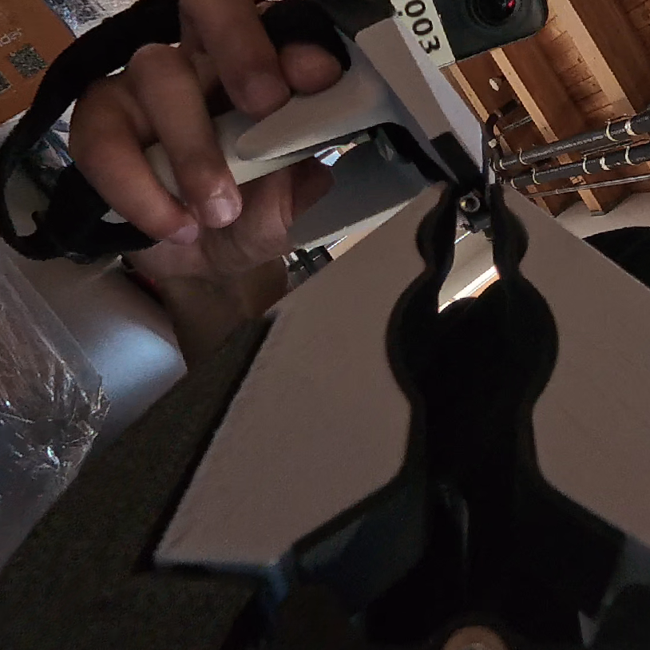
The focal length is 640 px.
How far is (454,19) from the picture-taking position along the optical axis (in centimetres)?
25.9

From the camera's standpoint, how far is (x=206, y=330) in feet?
1.197

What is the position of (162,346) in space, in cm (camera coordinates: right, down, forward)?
(-11.0, 1.0, 52.5)

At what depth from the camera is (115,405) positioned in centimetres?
37.4

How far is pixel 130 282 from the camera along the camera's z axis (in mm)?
578

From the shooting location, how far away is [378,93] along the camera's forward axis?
6.67 inches

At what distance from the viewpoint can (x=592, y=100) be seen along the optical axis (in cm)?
443.1

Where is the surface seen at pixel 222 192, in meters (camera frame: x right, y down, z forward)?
(-0.031, -0.047, 0.228)

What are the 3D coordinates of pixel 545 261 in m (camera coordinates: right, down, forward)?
(0.036, -0.011, 0.100)

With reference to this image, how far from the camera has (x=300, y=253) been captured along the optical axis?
2394mm

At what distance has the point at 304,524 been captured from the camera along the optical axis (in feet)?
0.234

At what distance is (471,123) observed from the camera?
15.3cm
